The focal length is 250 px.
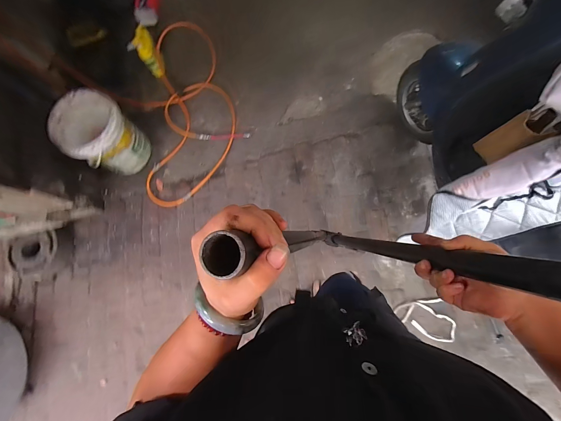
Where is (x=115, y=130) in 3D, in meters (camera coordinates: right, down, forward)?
(-0.741, -0.358, 1.134)

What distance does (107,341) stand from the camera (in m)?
1.254

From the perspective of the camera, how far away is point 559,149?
1.555 feet

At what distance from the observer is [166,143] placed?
148.2 centimetres

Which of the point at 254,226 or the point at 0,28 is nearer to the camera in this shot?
the point at 254,226

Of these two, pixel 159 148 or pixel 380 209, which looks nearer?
pixel 380 209

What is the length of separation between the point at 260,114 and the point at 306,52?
533mm

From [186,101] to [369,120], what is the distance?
1054 millimetres

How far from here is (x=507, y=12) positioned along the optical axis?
29.52 inches

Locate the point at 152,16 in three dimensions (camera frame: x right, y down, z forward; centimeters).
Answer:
(-82.9, -125.3, 163.6)

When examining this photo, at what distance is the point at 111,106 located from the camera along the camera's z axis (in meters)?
1.115

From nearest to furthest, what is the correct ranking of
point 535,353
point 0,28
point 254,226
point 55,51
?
point 254,226 → point 535,353 → point 0,28 → point 55,51

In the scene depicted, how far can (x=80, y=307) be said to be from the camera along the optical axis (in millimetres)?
1284

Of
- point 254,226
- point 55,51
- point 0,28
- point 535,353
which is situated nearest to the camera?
point 254,226

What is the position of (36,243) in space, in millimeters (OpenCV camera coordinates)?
(-1240, 168, 1286)

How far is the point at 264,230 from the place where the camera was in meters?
0.182

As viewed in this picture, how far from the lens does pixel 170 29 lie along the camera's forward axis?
1432mm

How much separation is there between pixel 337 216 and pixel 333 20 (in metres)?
1.230

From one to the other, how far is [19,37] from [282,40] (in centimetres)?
131.4

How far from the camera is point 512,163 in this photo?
535 millimetres

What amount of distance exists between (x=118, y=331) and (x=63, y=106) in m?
1.122

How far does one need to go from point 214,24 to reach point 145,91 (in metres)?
0.659
